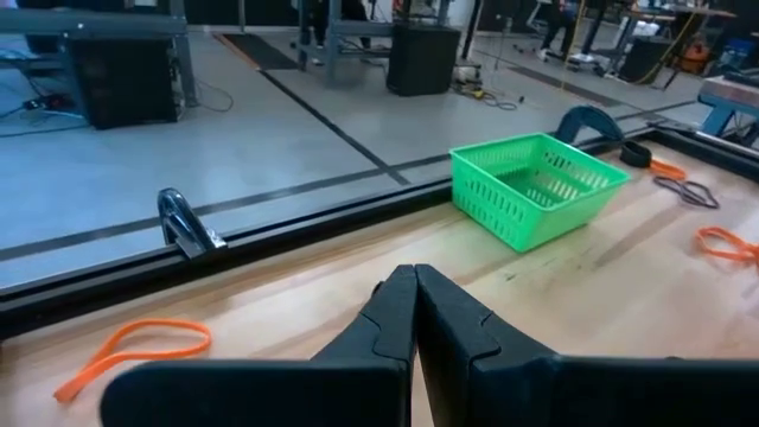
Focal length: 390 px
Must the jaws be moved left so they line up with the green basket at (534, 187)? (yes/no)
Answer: No
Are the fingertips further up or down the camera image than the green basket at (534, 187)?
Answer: Down
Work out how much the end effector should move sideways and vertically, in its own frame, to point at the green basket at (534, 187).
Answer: Right: 163 mm, down: 63 mm
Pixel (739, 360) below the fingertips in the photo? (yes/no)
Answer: Yes
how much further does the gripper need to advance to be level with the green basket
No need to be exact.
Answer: Approx. 327 mm
